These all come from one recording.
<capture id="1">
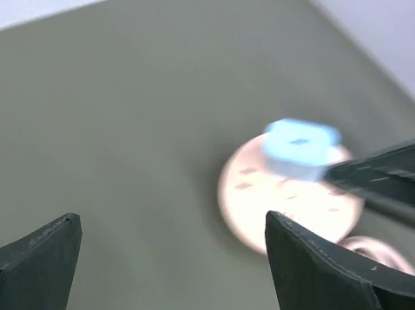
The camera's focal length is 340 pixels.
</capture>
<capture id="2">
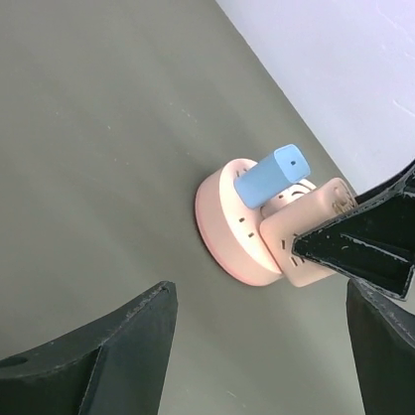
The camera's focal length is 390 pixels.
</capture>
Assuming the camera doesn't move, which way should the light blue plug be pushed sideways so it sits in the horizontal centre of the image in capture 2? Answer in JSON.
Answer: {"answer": "left"}
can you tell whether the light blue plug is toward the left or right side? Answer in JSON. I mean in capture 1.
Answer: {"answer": "right"}
